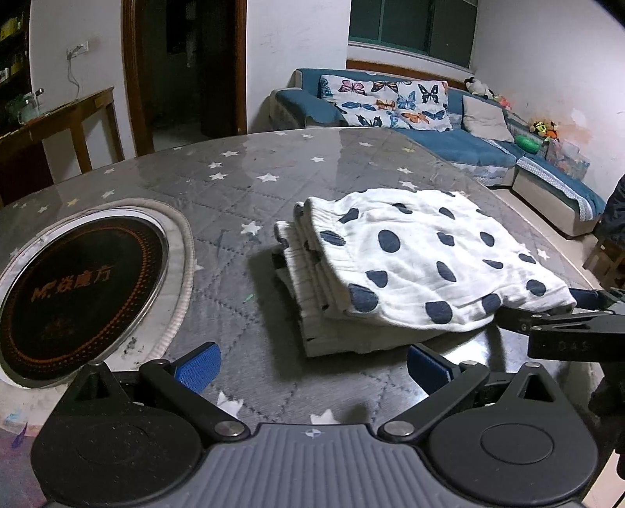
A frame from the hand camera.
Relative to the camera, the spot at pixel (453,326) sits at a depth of 17 centimeters.
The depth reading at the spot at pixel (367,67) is 205 centimeters.
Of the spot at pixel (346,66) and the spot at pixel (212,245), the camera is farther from the spot at pixel (346,66).
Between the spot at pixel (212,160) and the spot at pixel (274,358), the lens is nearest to the spot at pixel (274,358).
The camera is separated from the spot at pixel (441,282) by 20 centimeters.
